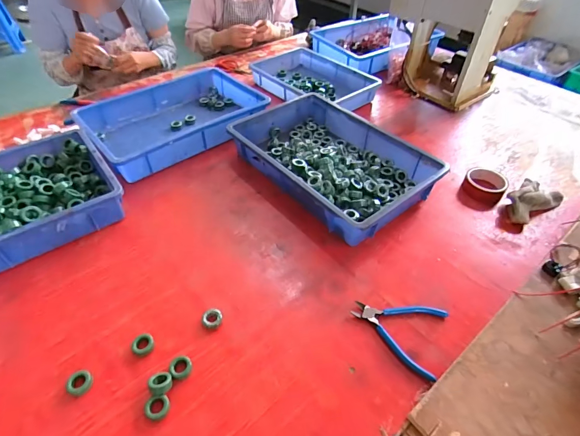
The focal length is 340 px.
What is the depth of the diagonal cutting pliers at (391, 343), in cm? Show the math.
Edges: (356, 301), (447, 317)
True span across the view ≈ 14.7 cm
Span in the image = sqrt((447 - 356)^2 + (317 - 301)^2) = 92 px
Distance = focal length * true span / span in the image = 340 * 14.7 / 92 = 54.3 cm
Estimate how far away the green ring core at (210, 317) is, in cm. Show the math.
Edges: (201, 319), (222, 319)
True span across the view ≈ 3.4 cm
Span in the image = 222 - 201 = 21 px
Distance = focal length * true span / span in the image = 340 * 3.4 / 21 = 55.0 cm
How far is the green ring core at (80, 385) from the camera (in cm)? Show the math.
Edges: (66, 383), (92, 383)
True span across the view ≈ 3.7 cm
Span in the image = 92 - 66 = 26 px
Distance = focal length * true span / span in the image = 340 * 3.7 / 26 = 48.4 cm
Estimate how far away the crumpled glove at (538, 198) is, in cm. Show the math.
Edges: (510, 221), (561, 193)
True span across the view ≈ 12.5 cm
Span in the image = sqrt((561 - 510)^2 + (221 - 193)^2) = 58 px
Distance = focal length * true span / span in the image = 340 * 12.5 / 58 = 73.3 cm
